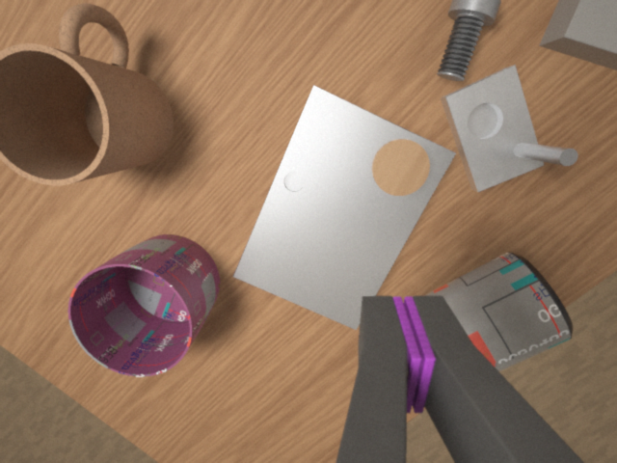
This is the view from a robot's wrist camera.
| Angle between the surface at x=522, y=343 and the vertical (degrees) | 84 |
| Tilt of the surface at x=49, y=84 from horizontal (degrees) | 89 |
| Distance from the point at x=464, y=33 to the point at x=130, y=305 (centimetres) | 34.2 |
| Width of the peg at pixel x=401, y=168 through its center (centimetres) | 4.3 |
